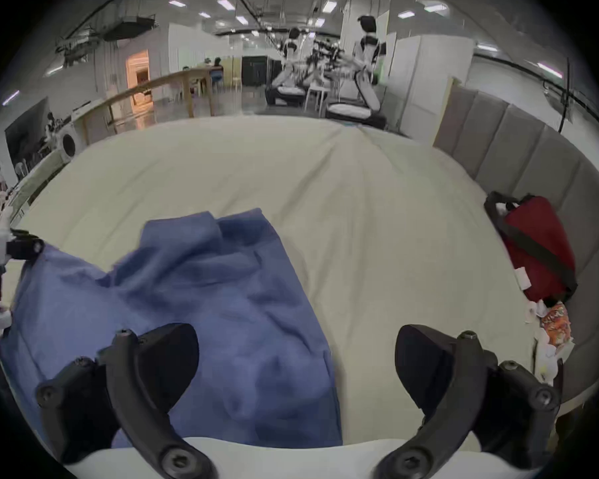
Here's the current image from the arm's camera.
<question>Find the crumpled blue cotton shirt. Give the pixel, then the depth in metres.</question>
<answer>column 200, row 294, 0.165 meters</answer>
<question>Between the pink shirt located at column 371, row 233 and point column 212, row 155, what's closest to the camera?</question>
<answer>Not visible.</answer>
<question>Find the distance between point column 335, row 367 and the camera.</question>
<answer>0.134 meters.</answer>
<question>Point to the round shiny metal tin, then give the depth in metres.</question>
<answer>Not found.</answer>
